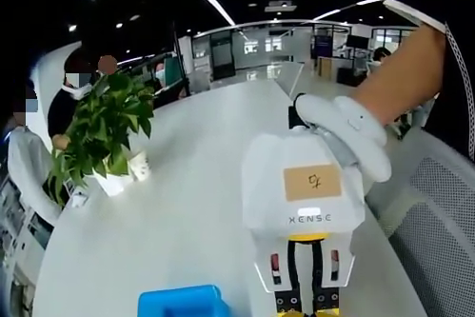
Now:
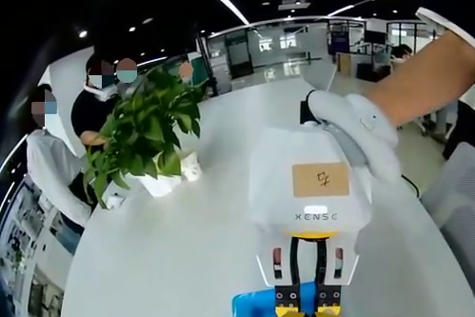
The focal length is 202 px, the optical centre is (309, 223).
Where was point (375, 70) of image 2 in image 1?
[356, 75]
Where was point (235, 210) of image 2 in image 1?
[168, 210]
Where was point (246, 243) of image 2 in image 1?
[170, 243]
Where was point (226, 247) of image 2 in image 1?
[154, 246]
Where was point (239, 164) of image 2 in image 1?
[184, 163]
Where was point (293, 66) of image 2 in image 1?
[276, 69]
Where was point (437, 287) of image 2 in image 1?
[375, 302]
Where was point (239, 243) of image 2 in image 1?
[165, 243]
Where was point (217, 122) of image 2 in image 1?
[180, 122]
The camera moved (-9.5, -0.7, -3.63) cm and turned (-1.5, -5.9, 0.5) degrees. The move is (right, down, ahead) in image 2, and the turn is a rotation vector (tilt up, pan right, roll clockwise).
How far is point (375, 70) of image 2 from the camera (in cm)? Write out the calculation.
In image 1: (356, 75)
Lens distortion: too large to triangulate
Depth ≈ 348.9 cm
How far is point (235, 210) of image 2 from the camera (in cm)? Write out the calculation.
In image 1: (168, 210)
Lens distortion: too large to triangulate
Depth ≈ 39.9 cm
